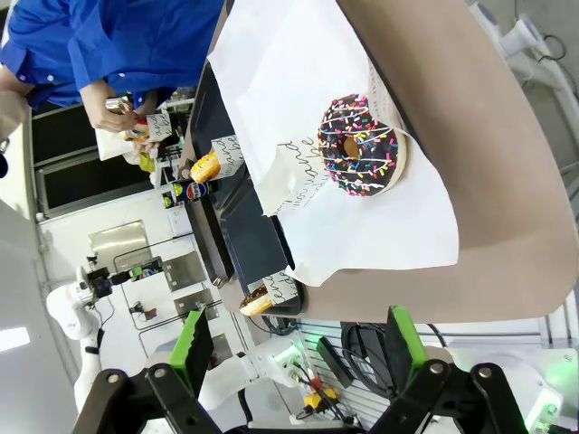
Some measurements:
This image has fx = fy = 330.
What is the depth value of the sprinkled donut at 360,146, in meters? Answer in JSON.
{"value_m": 0.272}
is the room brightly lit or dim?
brightly lit
Range to the point at 553,221, in meters? Answer in JSON.
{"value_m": 0.177}
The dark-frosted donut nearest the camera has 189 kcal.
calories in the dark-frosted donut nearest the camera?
189 kcal
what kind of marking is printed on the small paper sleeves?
black cursive-style lettering
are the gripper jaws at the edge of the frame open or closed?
open
